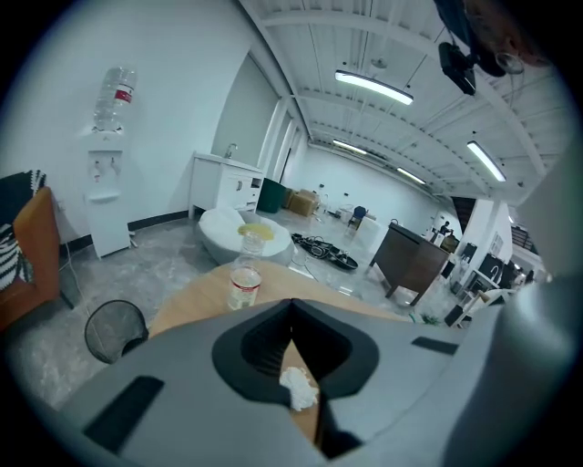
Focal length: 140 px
Input: Does pixel column 242, row 112 fall at a range of less than 3 m from the camera? Answer yes or no.
Output: Yes.
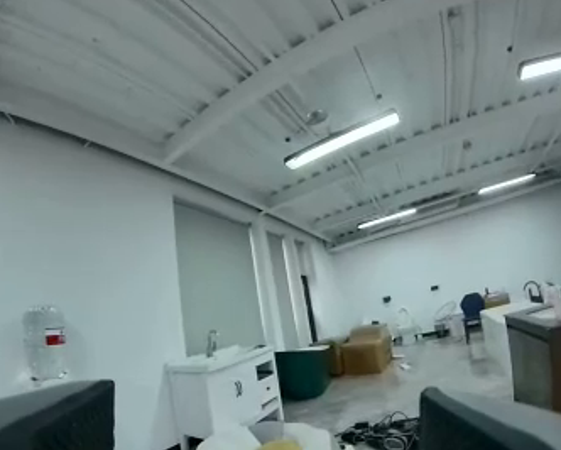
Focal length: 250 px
Input: Does pixel column 129, row 310 fall at a range of less than 0.8 m from the camera? Answer yes or no.
Output: No.
